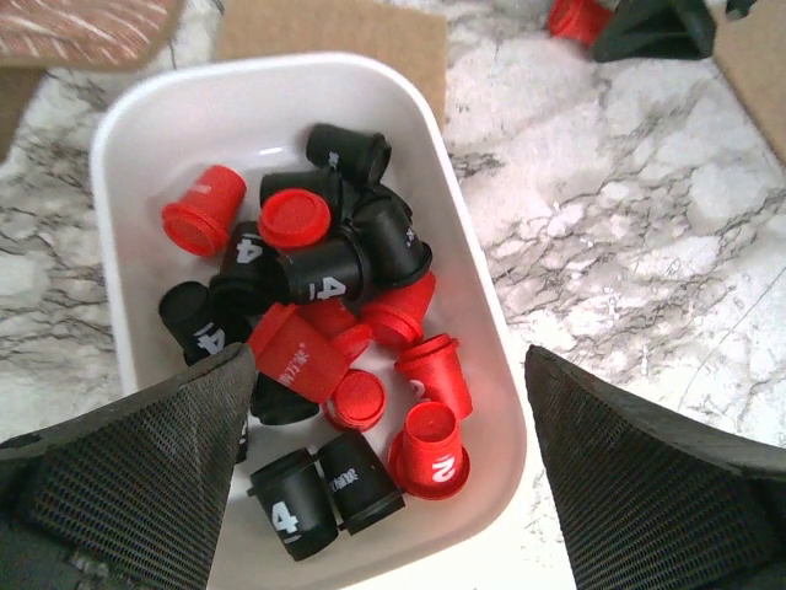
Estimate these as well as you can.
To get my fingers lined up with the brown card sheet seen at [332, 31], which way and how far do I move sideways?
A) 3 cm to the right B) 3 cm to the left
B)
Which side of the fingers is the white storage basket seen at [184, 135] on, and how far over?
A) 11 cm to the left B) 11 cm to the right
A)
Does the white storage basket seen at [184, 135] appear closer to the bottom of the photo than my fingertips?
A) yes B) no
B)
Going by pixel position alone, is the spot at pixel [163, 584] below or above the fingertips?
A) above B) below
B)
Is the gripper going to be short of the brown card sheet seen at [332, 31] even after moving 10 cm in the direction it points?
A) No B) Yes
B)
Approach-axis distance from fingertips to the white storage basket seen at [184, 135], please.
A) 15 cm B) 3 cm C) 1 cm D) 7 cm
A)
